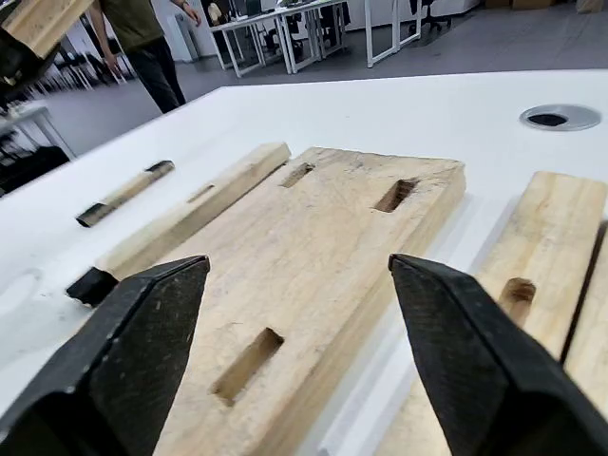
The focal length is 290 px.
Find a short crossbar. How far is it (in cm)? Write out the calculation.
Position in the image: (123, 189)
Endpoints: (81, 223), (170, 161)
Size in the image = sqrt((170 - 81)^2 + (223 - 161)^2) = 108 px
True size: about 13.7 cm
Depth = focal length * true size / size in the image = 290 * 13.7 / 108 = 36.8 cm
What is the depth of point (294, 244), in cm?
18.1
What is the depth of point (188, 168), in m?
0.40
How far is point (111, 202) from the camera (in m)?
0.34
